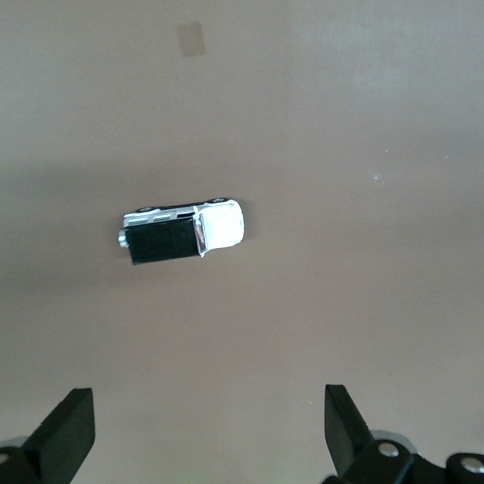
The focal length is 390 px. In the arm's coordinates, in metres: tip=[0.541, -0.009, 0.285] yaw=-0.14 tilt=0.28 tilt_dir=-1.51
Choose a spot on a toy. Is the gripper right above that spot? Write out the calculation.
Toy: pixel (180, 232)
Where the gripper would land: (211, 217)
Error right in the picture ≈ -0.031 m
Error up in the picture ≈ -0.007 m
Picture right, in the arm's axes = (cos(yaw), sin(yaw)) = (cos(-0.14), sin(-0.14)) = (0.990, -0.140)
Picture up, in the arm's axes = (-sin(yaw), cos(yaw)) = (0.140, 0.990)
Move = error right · picture right + error up · picture up = -0.031 · (0.990, -0.140) + (-0.007) · (0.140, 0.990) = (-0.032, -0.003) m
New position = tip + move = (0.541, -0.009) + (-0.032, -0.003) = (0.509, -0.012) m
Distance to move = √((-0.032)² + (-0.003)²) = 0.032 m
Lined up (within 0.02 m)? 0.032 ≥ 0.02, so no
